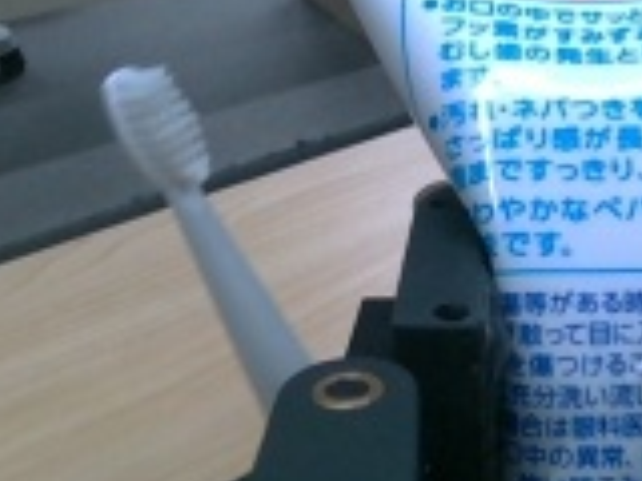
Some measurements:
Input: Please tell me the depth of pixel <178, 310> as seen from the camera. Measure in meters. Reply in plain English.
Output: The camera is separated from pixel <178, 310> by 0.437 m.
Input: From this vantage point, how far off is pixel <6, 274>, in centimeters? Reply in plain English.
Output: From the lens, pixel <6, 274> is about 46.7 cm away.
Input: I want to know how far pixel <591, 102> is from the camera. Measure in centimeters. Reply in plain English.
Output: The distance between the lens and pixel <591, 102> is 8.6 cm.
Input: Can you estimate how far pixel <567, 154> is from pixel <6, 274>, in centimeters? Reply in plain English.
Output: The actual distance between pixel <6, 274> and pixel <567, 154> is close to 42.1 cm.
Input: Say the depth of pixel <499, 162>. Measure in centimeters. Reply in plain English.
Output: Relative to the camera, pixel <499, 162> sits at a depth of 8.8 cm.
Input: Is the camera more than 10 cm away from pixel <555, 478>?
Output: No.
